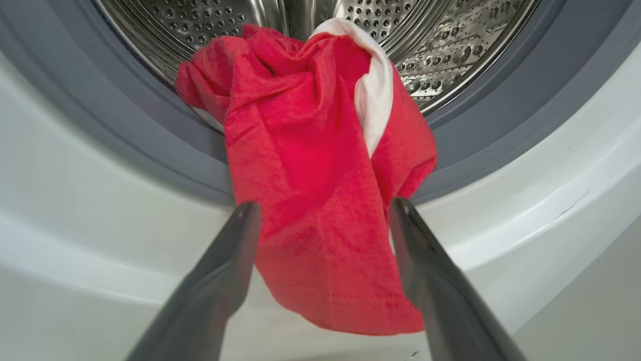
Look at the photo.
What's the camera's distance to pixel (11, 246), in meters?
approx. 0.153 meters

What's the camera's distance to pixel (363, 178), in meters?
approx. 0.147 meters

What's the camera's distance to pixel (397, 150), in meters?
approx. 0.170 meters

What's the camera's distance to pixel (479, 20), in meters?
approx. 0.391 meters

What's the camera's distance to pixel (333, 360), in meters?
approx. 0.325 meters

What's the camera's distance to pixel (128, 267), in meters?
approx. 0.190 meters

